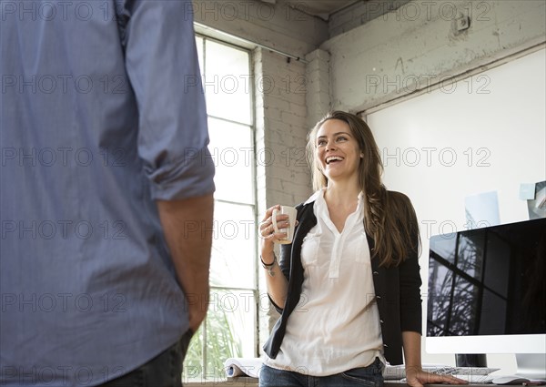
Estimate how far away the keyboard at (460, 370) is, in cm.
217.4
